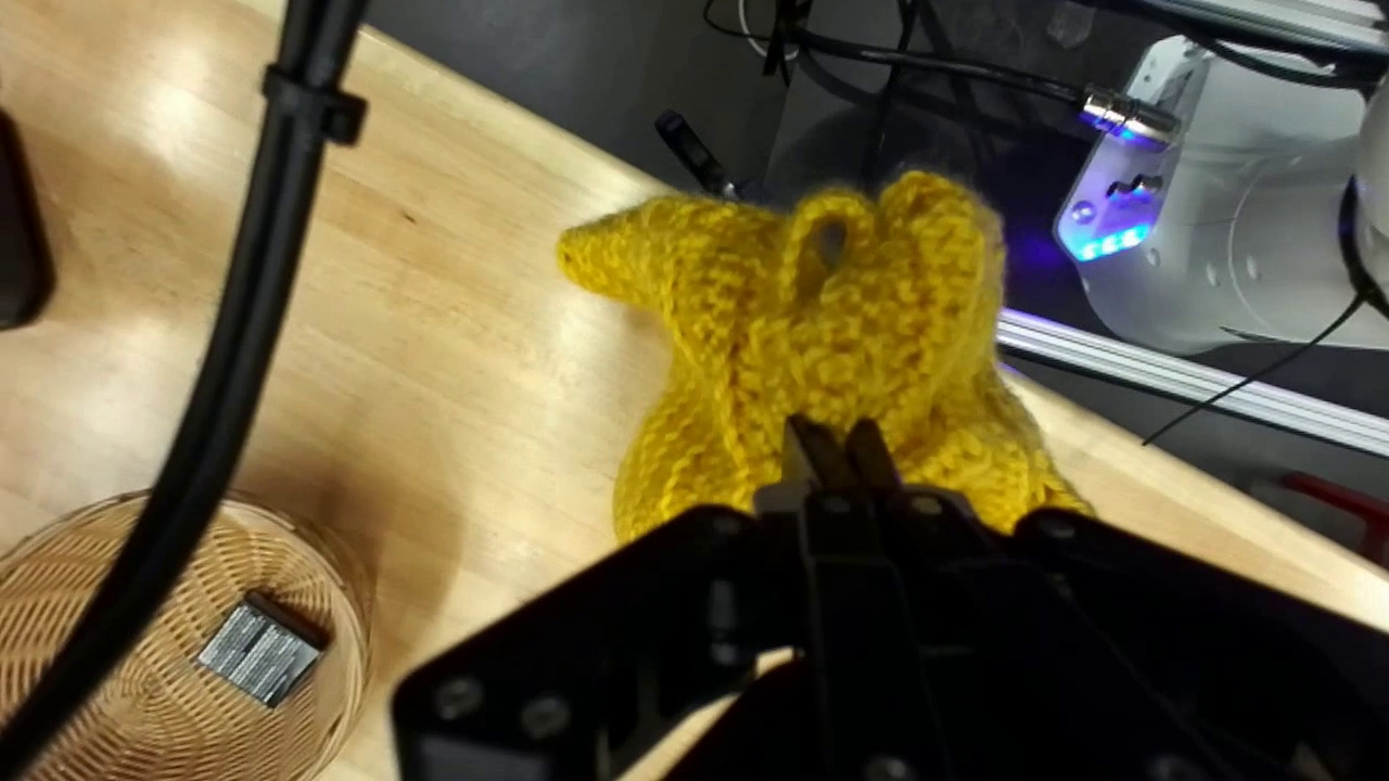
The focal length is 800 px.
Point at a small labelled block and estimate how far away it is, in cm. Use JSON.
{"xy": [259, 650], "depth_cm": 38.3}
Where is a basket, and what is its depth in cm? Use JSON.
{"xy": [354, 618], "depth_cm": 34.4}
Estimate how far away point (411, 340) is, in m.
0.413
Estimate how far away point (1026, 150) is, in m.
0.571
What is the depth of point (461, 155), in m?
0.403
